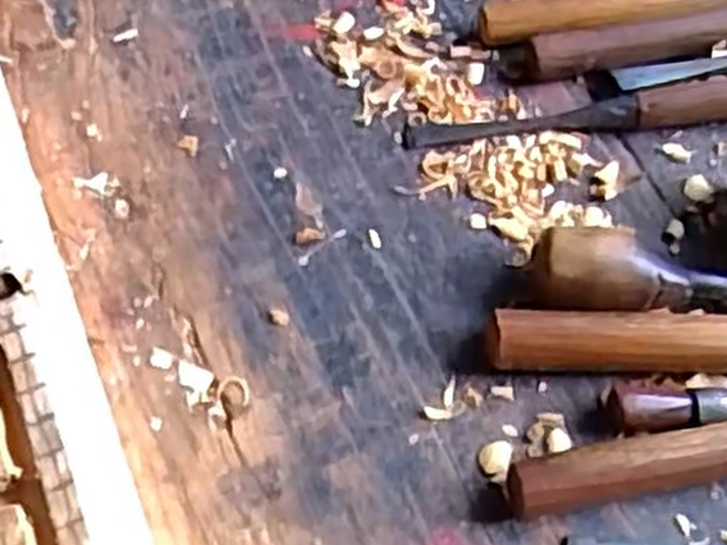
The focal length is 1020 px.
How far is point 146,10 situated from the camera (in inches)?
15.97

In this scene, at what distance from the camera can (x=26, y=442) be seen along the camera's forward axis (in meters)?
0.294

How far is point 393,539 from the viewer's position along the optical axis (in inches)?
12.12

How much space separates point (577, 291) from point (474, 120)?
9.0 cm

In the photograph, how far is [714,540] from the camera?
1.004 feet

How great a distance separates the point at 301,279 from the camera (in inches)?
13.72

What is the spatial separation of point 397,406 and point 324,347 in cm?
3.1

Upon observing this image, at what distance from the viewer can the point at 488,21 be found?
1.287 ft

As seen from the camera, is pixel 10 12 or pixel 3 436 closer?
pixel 3 436

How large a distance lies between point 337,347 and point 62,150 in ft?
0.417

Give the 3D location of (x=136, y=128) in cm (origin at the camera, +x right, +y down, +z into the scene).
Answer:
(-8.3, -5.3, 37.8)

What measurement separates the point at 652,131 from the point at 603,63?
0.033 m

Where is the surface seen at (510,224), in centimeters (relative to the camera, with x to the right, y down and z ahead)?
(5.2, -1.7, 35.9)

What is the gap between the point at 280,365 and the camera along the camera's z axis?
0.335 m

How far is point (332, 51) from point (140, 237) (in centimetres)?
10.5

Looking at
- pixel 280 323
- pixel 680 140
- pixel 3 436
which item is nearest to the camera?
pixel 3 436

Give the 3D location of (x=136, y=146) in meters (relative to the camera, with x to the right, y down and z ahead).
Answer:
(-0.082, -0.046, 0.375)

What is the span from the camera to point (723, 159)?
0.375 metres

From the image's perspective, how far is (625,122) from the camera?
37.6 centimetres

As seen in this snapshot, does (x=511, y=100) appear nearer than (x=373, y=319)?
No

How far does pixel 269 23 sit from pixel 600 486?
222mm

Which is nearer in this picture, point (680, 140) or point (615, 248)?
point (615, 248)

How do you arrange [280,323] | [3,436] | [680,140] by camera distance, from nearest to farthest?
1. [3,436]
2. [280,323]
3. [680,140]
